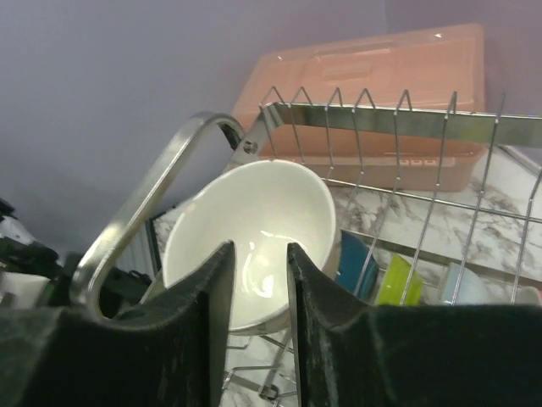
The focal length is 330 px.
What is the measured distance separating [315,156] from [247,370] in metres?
0.39

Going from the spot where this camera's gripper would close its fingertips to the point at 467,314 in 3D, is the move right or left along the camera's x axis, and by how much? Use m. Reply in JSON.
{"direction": "right", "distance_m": 0.026}

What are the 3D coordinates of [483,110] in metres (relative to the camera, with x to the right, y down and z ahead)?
(0.292, -0.132, 0.456)

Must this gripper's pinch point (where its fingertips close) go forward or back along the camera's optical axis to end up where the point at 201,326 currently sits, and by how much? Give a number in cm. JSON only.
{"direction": "back", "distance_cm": 6.7}

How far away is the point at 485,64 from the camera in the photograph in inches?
22.38

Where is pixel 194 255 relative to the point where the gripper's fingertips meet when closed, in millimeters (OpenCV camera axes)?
(-49, 15, 81)

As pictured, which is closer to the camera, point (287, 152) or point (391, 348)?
point (391, 348)

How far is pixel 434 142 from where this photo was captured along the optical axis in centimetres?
50.1

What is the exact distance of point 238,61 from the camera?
0.69 m

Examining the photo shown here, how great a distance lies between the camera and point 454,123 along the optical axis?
0.24m

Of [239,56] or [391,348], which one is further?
[239,56]

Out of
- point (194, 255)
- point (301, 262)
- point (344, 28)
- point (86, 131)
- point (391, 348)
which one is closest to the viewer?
point (391, 348)

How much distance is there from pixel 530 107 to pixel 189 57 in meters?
0.61

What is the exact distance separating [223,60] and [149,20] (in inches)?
6.01

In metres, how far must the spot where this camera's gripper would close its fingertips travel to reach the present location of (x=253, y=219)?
0.10

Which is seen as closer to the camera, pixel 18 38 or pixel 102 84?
pixel 18 38

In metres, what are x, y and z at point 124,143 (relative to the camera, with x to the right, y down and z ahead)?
(-0.323, -0.134, 0.713)

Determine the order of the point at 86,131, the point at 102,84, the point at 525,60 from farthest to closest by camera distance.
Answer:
1. the point at 86,131
2. the point at 102,84
3. the point at 525,60

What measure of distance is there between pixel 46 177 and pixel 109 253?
617 millimetres

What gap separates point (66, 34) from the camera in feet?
1.79

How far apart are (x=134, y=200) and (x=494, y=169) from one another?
0.62 meters

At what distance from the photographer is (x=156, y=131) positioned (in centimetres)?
72.1

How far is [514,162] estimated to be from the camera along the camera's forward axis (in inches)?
23.37

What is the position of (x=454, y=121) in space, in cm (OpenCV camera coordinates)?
(13.1, -6.1, 23.9)

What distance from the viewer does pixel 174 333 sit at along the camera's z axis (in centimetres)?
6.1

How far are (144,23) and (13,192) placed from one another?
17.69 inches

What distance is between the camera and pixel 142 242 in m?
0.81
